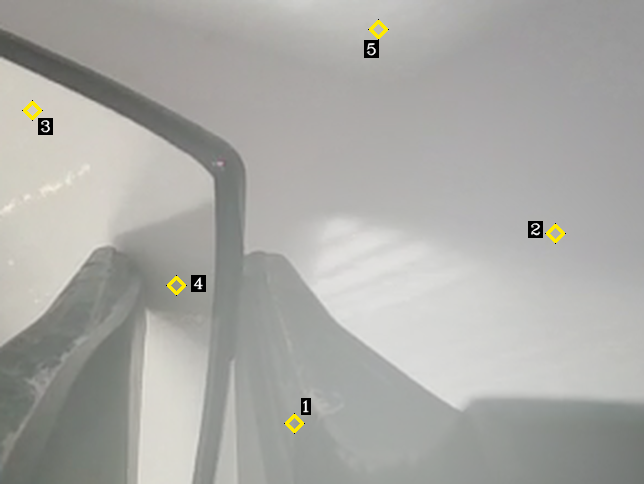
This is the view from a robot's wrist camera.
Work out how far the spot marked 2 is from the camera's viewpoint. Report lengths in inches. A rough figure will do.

6

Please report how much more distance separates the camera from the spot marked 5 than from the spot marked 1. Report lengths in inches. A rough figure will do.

2

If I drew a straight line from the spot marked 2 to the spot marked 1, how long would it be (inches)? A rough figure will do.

3

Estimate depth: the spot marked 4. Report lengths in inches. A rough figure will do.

6

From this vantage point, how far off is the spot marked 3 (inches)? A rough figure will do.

6

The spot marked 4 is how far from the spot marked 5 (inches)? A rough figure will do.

2

